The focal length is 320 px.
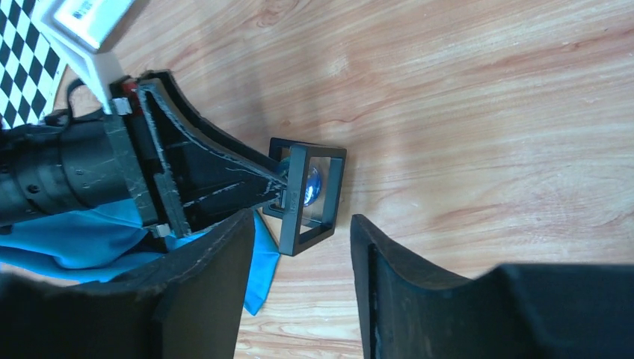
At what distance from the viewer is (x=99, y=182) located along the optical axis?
193mm

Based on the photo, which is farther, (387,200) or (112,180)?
(387,200)

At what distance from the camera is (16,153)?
0.599ft

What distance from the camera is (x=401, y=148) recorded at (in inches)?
9.40

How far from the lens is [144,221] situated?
200 millimetres

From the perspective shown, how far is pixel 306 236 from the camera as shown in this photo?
22.3 centimetres

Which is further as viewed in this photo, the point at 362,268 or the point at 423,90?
the point at 423,90

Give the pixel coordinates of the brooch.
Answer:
(312, 185)

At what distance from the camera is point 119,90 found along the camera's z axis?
7.11 inches

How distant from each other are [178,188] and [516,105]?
22.0 centimetres

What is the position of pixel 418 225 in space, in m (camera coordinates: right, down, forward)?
(0.077, 0.035, 0.236)

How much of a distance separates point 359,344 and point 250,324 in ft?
0.378

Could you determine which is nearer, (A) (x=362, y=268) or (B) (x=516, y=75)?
(A) (x=362, y=268)

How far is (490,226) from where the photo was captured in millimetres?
213

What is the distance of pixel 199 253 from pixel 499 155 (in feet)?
0.647

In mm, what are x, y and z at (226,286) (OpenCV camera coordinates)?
(-28, 35, 102)

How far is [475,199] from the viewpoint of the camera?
0.712 feet

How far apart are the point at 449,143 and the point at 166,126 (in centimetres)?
18.5
